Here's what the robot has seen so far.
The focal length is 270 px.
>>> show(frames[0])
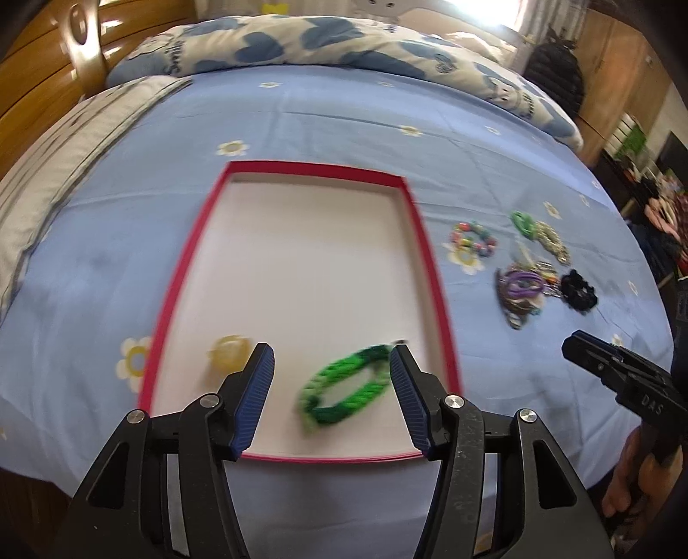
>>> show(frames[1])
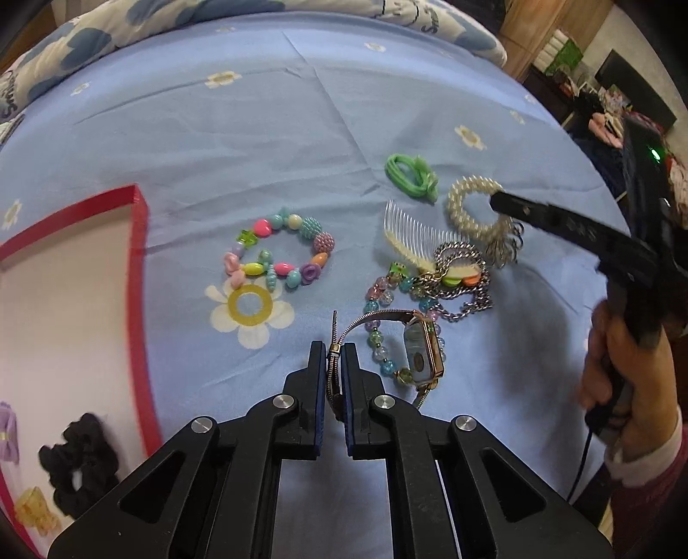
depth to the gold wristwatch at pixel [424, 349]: 12.4 centimetres.
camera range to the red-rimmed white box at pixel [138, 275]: 12.7 centimetres.
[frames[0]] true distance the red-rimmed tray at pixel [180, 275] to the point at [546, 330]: 37.3 centimetres.
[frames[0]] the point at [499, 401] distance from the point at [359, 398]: 12.9 centimetres.
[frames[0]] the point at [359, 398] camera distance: 16.4 centimetres.
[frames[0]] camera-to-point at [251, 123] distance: 37.0 centimetres.
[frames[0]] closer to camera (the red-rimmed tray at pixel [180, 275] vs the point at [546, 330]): The red-rimmed tray at pixel [180, 275].
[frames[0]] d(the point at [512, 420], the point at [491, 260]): 25.5 centimetres.
